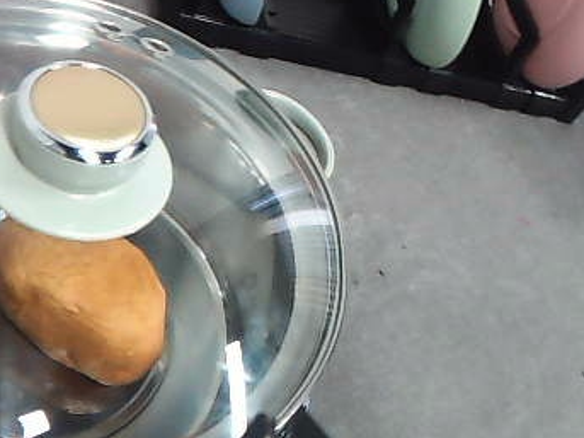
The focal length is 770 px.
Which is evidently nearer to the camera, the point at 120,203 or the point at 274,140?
the point at 120,203

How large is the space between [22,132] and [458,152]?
0.469 meters

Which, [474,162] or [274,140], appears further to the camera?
[474,162]

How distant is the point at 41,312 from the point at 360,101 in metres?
0.387

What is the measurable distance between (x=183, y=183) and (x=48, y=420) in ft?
0.454

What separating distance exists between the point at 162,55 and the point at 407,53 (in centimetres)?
34.5

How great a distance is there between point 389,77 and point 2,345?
16.57 inches

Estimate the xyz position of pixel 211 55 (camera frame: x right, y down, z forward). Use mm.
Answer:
(-39, -80, 384)

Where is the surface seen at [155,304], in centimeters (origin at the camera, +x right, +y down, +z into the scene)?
(-6.1, 3.8, 34.5)

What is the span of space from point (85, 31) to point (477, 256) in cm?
34.8

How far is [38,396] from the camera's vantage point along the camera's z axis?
365 mm

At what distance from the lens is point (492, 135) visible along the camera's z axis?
2.292 ft

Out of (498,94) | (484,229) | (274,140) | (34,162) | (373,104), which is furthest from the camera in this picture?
(498,94)

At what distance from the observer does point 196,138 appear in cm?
39.6

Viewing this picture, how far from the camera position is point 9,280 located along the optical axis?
1.102 ft

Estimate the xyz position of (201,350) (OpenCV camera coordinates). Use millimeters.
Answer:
(-48, 69, 406)

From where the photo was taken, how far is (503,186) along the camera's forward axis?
0.660 m

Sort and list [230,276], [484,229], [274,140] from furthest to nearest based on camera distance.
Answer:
[484,229], [230,276], [274,140]

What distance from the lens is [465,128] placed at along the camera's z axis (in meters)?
0.690

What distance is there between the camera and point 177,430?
37.2cm

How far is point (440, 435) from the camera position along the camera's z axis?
483 millimetres

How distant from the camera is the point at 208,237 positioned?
0.426 meters

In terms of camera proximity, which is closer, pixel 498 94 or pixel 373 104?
pixel 373 104
